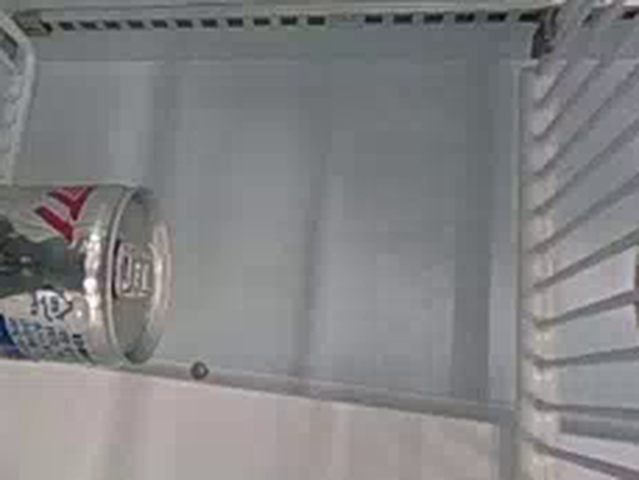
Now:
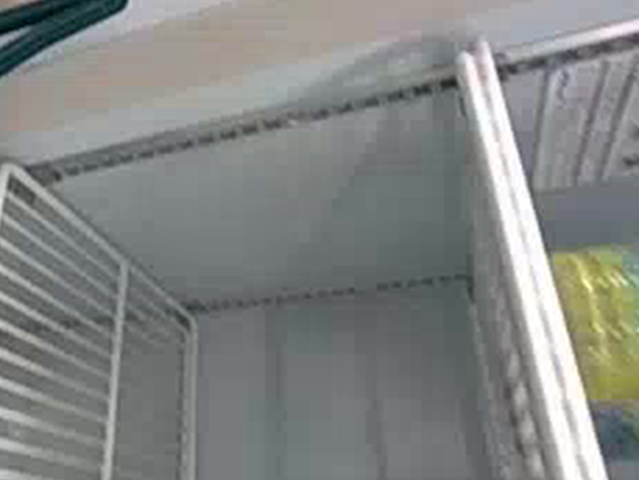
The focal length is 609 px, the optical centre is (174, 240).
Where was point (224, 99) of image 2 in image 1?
out of view
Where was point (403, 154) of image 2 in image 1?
out of view
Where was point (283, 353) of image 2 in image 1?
[174, 126]
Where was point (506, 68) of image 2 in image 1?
out of view
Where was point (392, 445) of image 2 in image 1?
[328, 301]
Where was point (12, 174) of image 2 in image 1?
out of view
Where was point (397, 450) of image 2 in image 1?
[336, 311]
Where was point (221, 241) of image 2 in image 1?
out of view
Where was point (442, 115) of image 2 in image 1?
out of view
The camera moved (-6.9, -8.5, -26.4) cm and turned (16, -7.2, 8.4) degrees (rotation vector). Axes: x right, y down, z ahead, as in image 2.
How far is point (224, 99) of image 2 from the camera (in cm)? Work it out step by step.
In image 1: out of view, so can't triangulate
Estimated depth ≈ 34.8 cm
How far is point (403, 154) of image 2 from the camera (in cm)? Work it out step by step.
In image 1: out of view, so can't triangulate
Estimated depth ≈ 38.9 cm
